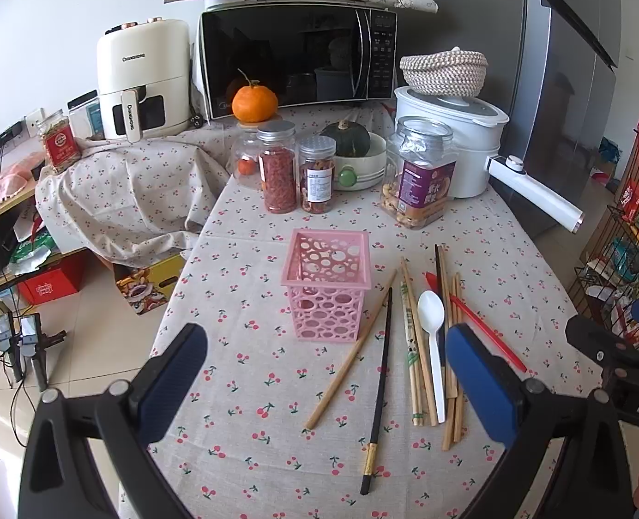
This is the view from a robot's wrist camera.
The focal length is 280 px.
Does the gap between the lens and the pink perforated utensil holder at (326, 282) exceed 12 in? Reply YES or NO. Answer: NO
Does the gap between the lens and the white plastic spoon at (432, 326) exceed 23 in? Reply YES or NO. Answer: NO
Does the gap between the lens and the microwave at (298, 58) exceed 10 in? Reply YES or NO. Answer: YES
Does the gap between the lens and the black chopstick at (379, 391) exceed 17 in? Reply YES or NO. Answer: NO
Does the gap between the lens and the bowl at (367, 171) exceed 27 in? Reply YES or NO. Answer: NO
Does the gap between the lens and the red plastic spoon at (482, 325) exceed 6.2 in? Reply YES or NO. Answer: YES
